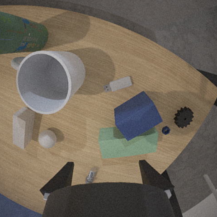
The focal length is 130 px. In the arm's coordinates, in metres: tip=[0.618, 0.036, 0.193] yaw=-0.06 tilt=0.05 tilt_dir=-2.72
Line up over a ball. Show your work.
Ball: at (47, 138)
Going straight down, the gripper lands at: (107, 108)
Gap right in the image ≈ -0.119 m
Gap up in the image ≈ -0.050 m
Image right, in the arm's axes = (cos(yaw), sin(yaw)) = (cos(-0.06), sin(-0.06)) = (0.998, -0.060)
Image up, in the arm's axes = (-sin(yaw), cos(yaw)) = (0.060, 0.998)
Move = gap right × image right + gap up × image up = -0.119 × (0.998, -0.060) + (-0.050) × (0.060, 0.998) = (-0.122, -0.043) m
Target = tip + move = (0.618, 0.036) + (-0.122, -0.043) = (0.496, -0.007) m
Length of the move = √((-0.122)² + (-0.043)²) = 0.129 m
Lined up to begin with (within 0.02 m)? 0.129 ≥ 0.02, so no
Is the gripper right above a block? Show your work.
Block: at (136, 116)
Going straight down, the gripper lands at: (107, 108)
Gap right in the image ≈ 0.041 m
Gap up in the image ≈ 0.013 m, after correcting for the viewing angle (in raw pixels, the point is below the landing spot)
Image right, in the arm's axes = (cos(yaw), sin(yaw)) = (cos(-0.06), sin(-0.06)) = (0.998, -0.060)
Image up, in the arm's axes = (-sin(yaw), cos(yaw)) = (0.060, 0.998)
Move = gap right × image right + gap up × image up = 0.041 × (0.998, -0.060) + 0.013 × (0.060, 0.998) = (0.042, 0.011) m
Target = tip + move = (0.618, 0.036) + (0.042, 0.011) = (0.660, 0.047) m
Length of the move = √(0.042² + 0.011²) = 0.043 m
Lined up (within 0.02 m)? 0.043 ≥ 0.02, so no
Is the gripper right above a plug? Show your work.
Plug: at (118, 84)
Going straight down, the gripper lands at: (107, 108)
Gap right in the image ≈ 0.017 m
Gap up in the image ≈ 0.047 m
Image right, in the arm's axes = (cos(yaw), sin(yaw)) = (cos(-0.06), sin(-0.06)) = (0.998, -0.060)
Image up, in the arm's axes = (-sin(yaw), cos(yaw)) = (0.060, 0.998)
Move = gap right × image right + gap up × image up = 0.017 × (0.998, -0.060) + 0.047 × (0.060, 0.998) = (0.020, 0.046) m
Target = tip + move = (0.618, 0.036) + (0.020, 0.046) = (0.638, 0.082) m
Length of the move = √(0.020² + 0.046²) = 0.050 m
Lined up (within 0.02 m)? 0.050 ≥ 0.02, so no
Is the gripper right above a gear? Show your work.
Gear: at (183, 117)
Going straight down, the gripper lands at: (107, 108)
Gap right in the image ≈ 0.154 m
Gap up in the image ≈ -0.016 m
Image right, in the arm's axes = (cos(yaw), sin(yaw)) = (cos(-0.06), sin(-0.06)) = (0.998, -0.060)
Image up, in the arm's axes = (-sin(yaw), cos(yaw)) = (0.060, 0.998)
Move = gap right × image right + gap up × image up = 0.154 × (0.998, -0.060) + (-0.016) × (0.060, 0.998) = (0.153, -0.025) m
Target = tip + move = (0.618, 0.036) + (0.153, -0.025) = (0.771, 0.011) m
Length of the move = √(0.153² + (-0.025)²) = 0.155 m
Lined up (within 0.02 m)? 0.155 ≥ 0.02, so no
